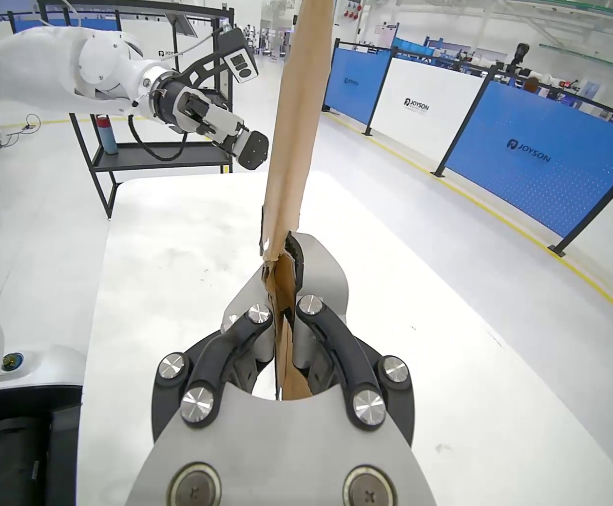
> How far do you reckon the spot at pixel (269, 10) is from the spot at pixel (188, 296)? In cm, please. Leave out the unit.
523.1
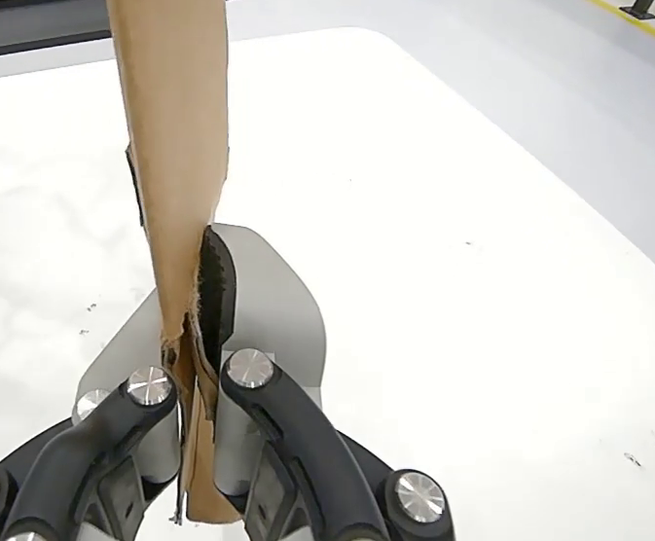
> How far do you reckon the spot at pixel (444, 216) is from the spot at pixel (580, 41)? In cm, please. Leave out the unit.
231.3
